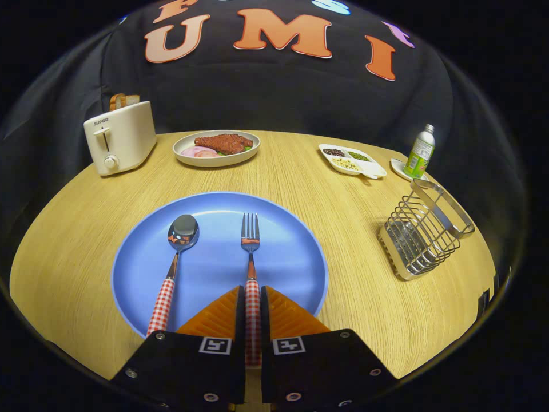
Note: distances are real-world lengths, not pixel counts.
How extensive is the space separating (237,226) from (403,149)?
0.897m

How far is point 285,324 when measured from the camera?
8.3 cm

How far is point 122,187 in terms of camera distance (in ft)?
0.879

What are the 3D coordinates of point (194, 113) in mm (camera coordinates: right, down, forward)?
(-291, -409, 582)

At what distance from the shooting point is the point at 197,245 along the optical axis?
0.190 meters

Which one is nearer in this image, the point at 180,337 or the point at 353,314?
the point at 180,337

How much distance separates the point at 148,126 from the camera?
35.3cm

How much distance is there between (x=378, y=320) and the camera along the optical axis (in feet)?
0.452

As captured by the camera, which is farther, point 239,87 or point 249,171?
point 239,87

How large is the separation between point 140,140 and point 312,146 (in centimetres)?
43.4

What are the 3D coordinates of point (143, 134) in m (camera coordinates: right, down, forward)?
(-0.290, -0.192, 0.319)

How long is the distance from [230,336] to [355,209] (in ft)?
0.878

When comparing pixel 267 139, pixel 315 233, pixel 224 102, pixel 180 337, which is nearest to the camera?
pixel 180 337

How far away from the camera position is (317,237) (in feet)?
0.745

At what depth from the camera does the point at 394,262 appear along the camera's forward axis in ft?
0.614

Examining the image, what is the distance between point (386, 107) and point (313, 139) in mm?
424

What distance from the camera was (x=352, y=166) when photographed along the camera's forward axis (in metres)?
0.381

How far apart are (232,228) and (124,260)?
0.132m

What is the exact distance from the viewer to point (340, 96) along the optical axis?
0.554 meters

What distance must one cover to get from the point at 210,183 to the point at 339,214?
213 mm

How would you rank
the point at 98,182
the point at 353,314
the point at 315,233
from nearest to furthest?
the point at 353,314
the point at 315,233
the point at 98,182

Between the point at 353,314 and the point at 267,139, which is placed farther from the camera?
the point at 267,139

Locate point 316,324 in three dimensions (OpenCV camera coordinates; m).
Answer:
(0.026, 0.075, 0.083)
